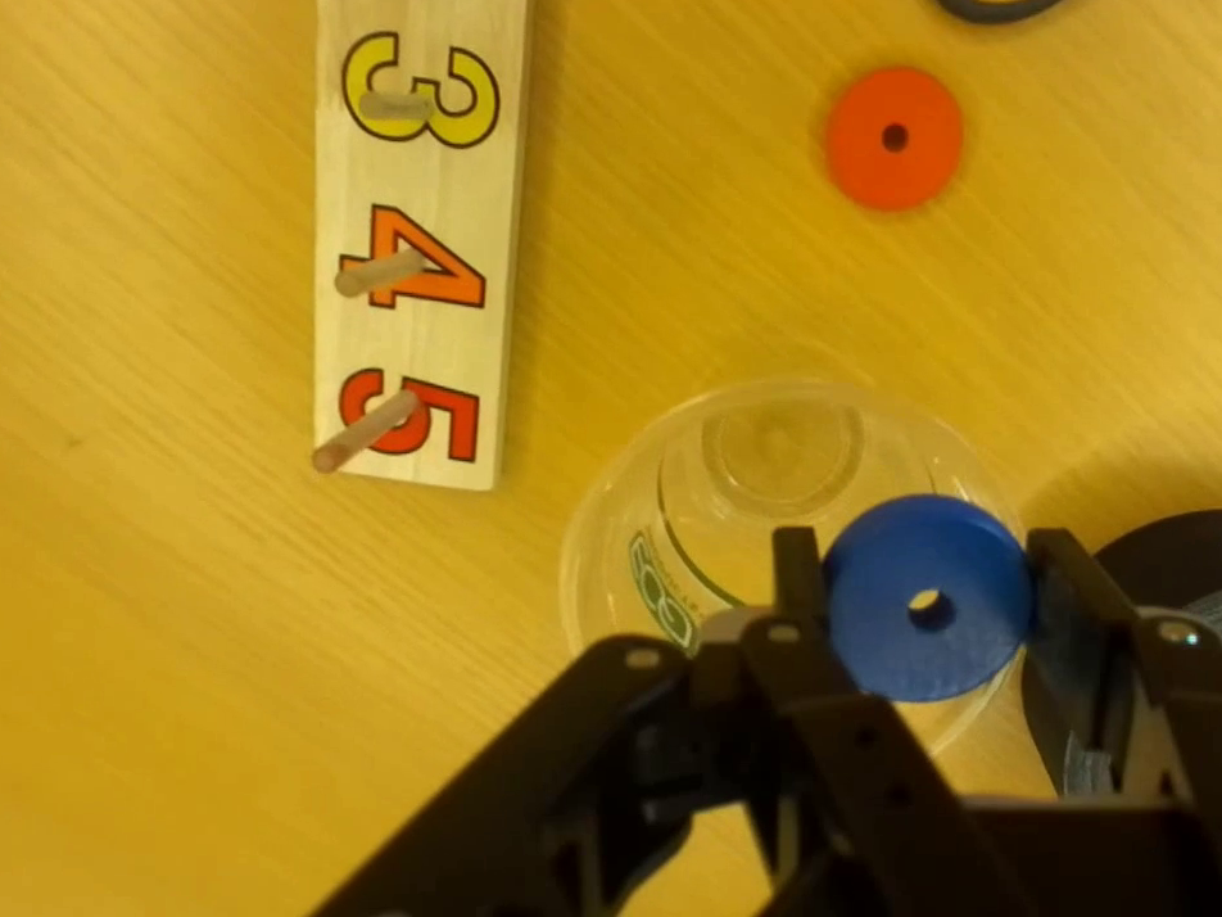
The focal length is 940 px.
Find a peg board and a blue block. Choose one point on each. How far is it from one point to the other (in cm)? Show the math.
Peg board: at (443, 339), depth ≈ 26.8 cm
Blue block: at (924, 662), depth ≈ 16.3 cm
Gap in the image plane ≈ 13.7 cm
Depth gap = 26.8 - 16.3 = 10.5 cm
Distance = √(gap in the image plane² + depth gap²) = √(13.7² + 10.5²) = 17.3 cm
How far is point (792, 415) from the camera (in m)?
0.285
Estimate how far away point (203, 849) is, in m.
0.346
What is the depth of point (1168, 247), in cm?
27.3
